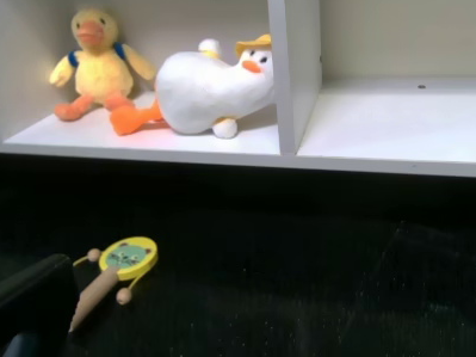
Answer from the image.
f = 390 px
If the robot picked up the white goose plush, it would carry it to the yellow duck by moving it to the left in the frame.
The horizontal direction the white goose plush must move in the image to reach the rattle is left.
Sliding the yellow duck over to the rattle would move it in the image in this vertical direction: down.
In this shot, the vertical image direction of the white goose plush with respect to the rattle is up.
